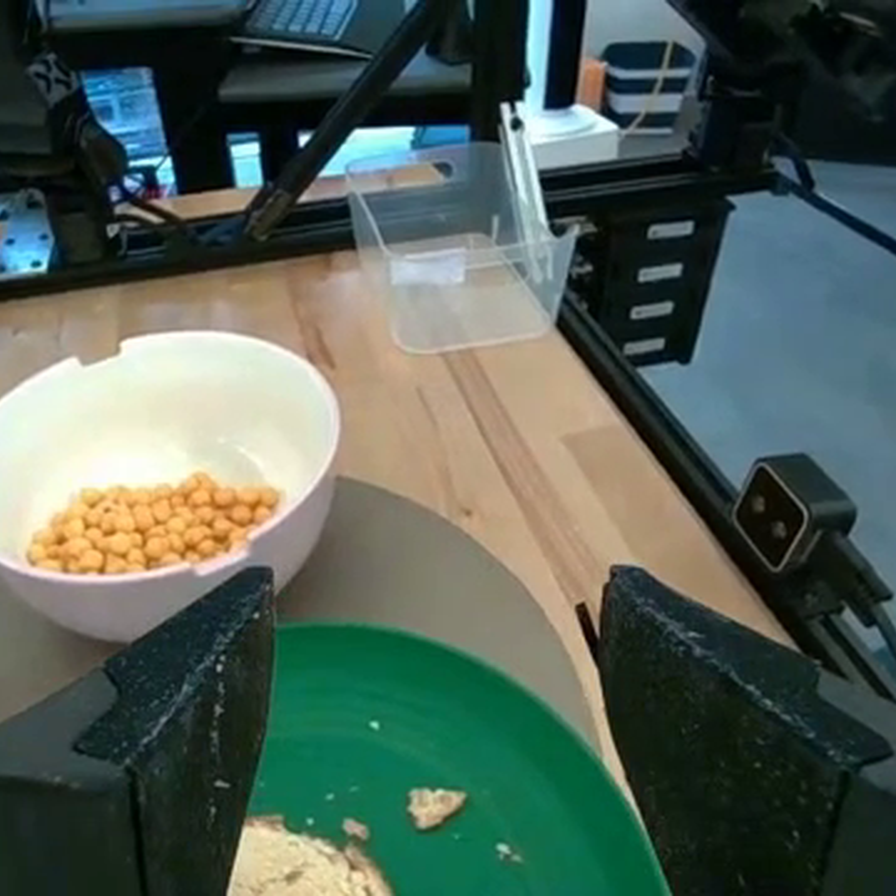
<question>How far is it, along the gripper's heading, from the fingertips to the bowl near x=210, y=401, in centimeters?</question>
<answer>34.4 centimeters.</answer>
<question>Where does the bowl near x=210, y=401 sit laterally compared with the fingertips, in centimeters?</question>
<answer>Left by 9.3 centimeters.</answer>
